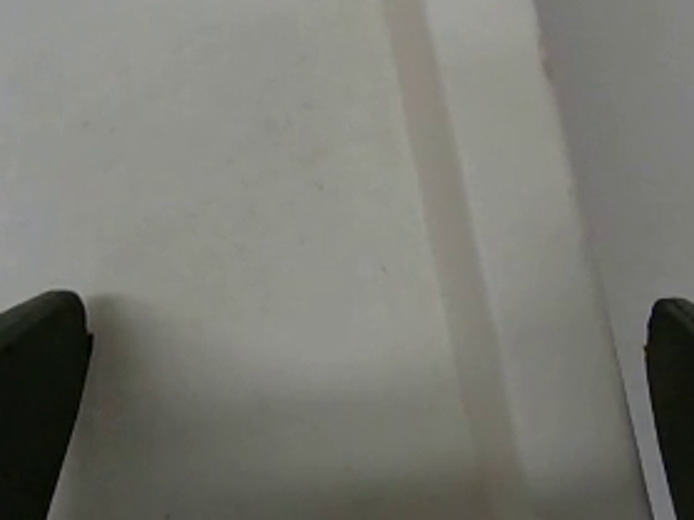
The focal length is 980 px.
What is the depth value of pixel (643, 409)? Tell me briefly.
Somewhere near 394 mm.
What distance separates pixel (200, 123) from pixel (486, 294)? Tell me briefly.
Somewhere around 63 mm.
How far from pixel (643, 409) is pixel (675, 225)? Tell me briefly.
I get 78 mm.
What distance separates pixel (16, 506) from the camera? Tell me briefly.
129 mm, roughly.
